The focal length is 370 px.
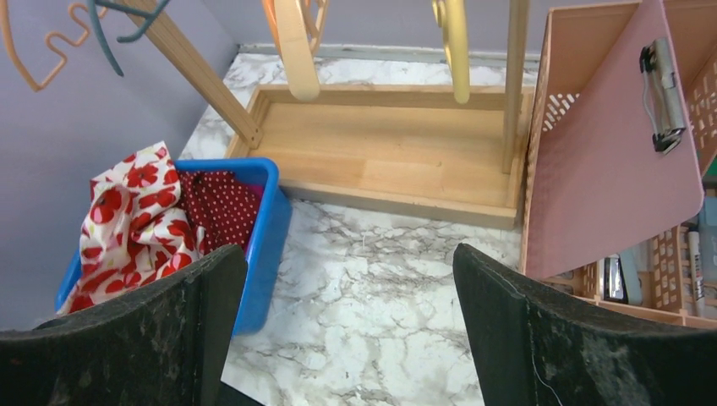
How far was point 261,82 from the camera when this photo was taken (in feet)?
2.95

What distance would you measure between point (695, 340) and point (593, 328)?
22 mm

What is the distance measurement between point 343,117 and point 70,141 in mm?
538

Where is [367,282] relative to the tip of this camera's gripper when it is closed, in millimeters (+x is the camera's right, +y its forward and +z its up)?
(17, 462, -109)

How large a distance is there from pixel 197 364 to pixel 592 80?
0.50 m

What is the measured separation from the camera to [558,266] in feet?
1.47

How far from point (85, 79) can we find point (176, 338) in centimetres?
83.8

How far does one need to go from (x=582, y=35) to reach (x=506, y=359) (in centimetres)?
42.6

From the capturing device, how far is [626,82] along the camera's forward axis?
35.2 centimetres

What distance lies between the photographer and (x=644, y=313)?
0.41 m

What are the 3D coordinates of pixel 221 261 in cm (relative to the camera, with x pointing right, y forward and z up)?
(-4.7, 12.4, -1.9)

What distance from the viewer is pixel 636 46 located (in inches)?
13.41

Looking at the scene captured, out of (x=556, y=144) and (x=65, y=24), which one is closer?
(x=556, y=144)

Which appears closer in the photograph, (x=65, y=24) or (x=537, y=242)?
(x=537, y=242)

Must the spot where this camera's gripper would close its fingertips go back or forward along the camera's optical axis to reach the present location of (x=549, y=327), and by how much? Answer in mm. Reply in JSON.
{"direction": "back", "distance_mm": 77}

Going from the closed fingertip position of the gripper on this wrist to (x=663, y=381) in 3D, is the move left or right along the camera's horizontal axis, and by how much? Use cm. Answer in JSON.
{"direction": "right", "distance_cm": 4.6}

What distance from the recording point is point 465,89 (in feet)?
0.83

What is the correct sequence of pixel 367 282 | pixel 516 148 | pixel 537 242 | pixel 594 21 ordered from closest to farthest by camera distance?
pixel 594 21, pixel 537 242, pixel 516 148, pixel 367 282

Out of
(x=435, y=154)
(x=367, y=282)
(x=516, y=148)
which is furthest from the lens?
(x=435, y=154)

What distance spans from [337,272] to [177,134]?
58.7 cm

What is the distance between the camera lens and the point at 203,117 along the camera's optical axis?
0.92 metres

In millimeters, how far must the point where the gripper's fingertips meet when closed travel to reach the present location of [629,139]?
324

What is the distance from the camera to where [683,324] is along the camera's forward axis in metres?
0.39

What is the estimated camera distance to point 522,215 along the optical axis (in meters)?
0.56

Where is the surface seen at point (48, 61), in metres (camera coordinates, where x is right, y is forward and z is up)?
(-0.562, 0.653, 0.259)

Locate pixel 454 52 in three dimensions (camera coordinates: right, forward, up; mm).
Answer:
(61, 235, 99)

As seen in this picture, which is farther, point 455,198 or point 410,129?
point 410,129
